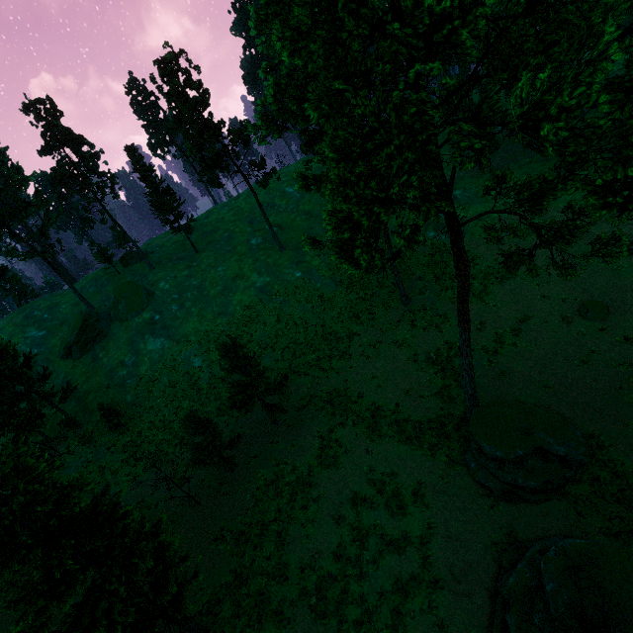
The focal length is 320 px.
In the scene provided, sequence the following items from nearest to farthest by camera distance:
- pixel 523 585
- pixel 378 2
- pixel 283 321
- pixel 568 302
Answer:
pixel 378 2 < pixel 523 585 < pixel 568 302 < pixel 283 321

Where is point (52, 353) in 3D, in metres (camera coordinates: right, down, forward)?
(-35.26, 4.96, 42.34)

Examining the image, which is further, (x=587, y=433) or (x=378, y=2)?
(x=587, y=433)

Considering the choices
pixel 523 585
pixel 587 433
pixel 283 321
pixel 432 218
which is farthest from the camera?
pixel 283 321

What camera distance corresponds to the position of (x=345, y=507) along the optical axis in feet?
61.3

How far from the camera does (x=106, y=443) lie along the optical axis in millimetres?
29609

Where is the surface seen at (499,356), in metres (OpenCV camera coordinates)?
(13.41, 2.93, 23.12)

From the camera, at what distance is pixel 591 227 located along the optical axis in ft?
93.0

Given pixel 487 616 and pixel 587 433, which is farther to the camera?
pixel 587 433

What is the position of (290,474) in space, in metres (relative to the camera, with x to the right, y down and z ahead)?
(-1.79, 10.75, 21.56)

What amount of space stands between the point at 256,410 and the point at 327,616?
51.7 feet

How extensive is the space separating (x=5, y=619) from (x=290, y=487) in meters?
19.0

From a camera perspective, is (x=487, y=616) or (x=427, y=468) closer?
(x=487, y=616)

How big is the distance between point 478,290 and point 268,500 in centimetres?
2431

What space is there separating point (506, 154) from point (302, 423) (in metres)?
44.9

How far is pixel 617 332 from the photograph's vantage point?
2061cm

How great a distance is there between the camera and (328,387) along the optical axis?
91.5 feet

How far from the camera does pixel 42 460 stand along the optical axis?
1144 centimetres

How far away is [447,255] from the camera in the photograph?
111 ft

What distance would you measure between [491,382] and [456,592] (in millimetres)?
12478

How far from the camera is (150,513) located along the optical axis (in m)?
22.3

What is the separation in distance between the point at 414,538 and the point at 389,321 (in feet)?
59.2

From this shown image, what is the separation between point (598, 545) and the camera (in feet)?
36.8
